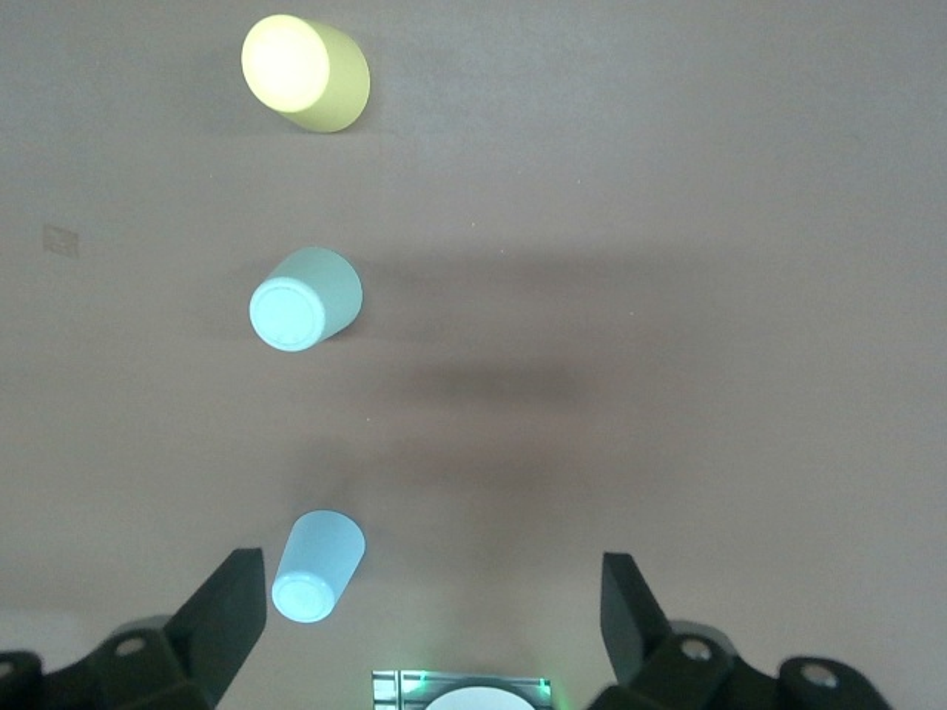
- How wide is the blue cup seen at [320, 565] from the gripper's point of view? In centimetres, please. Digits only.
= 6.5
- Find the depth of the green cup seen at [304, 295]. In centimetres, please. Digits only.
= 40.8
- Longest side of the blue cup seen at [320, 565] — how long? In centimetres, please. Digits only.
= 10.2
